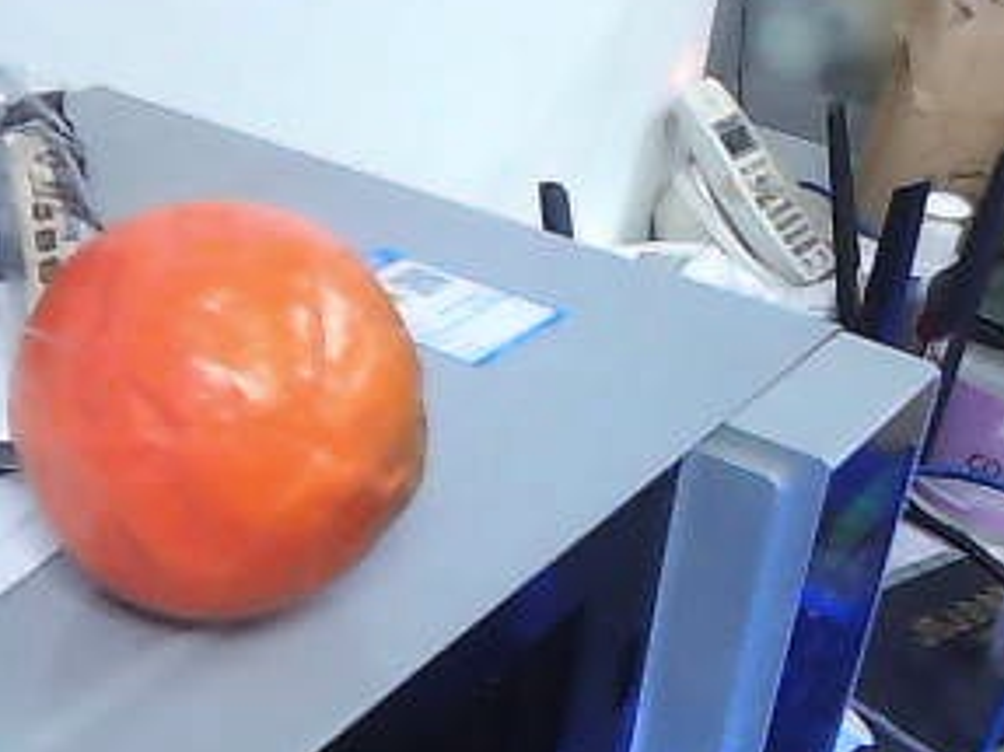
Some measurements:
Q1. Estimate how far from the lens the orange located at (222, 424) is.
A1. 265 millimeters

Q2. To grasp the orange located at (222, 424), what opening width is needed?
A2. 72 millimeters

